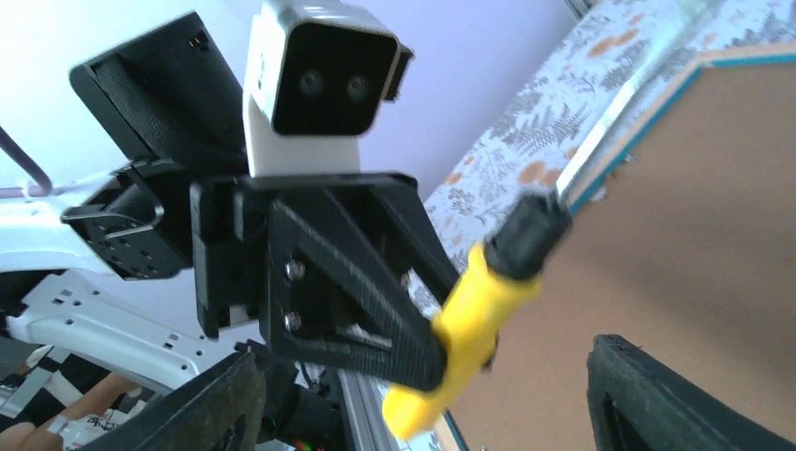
If the end effector travels 15 inches straight along where it's pointed, does it stop short of the brown backing board @ (670, 274)?

No.

How far does the hand have to reach forward to get level with the screwdriver @ (498, 284) in inches? Leave out the unit.

0.4

left or right of the gripper, the brown backing board @ (670, 274)?

right

Where do I need to move, side to side and up and down, to be pointing at the screwdriver @ (498, 284) in inches?

right by 0.8, then up by 0.8

